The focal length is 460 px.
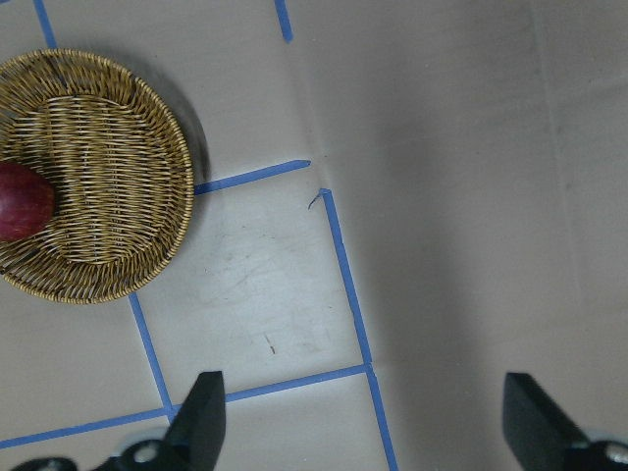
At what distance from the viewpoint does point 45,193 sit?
0.457m

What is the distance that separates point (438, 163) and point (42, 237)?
1.396 ft

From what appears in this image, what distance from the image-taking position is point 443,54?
45.0cm

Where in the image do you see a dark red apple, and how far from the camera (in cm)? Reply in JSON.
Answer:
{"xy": [19, 201], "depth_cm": 43.1}

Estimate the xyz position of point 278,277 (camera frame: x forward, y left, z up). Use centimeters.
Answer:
(49.7, 4.8, -4.6)

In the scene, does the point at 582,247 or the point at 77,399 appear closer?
the point at 582,247

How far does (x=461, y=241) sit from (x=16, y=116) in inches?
18.89

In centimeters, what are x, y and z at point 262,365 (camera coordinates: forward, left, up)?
(51.6, 6.8, -14.7)

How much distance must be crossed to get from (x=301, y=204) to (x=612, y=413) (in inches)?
16.47

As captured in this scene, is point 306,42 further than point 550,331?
No

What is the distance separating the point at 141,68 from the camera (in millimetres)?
464

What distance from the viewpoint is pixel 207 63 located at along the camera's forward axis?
0.460 m

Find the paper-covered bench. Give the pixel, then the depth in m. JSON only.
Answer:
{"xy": [471, 147], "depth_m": 0.465}

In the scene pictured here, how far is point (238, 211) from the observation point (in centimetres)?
48.6

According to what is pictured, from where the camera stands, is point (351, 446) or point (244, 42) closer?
point (244, 42)

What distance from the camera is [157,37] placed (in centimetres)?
45.7

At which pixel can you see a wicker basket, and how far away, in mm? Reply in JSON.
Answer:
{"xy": [108, 147], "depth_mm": 475}

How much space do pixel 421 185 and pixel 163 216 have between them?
10.70 inches

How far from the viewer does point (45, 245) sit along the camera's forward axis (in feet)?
1.611

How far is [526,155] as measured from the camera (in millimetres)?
464
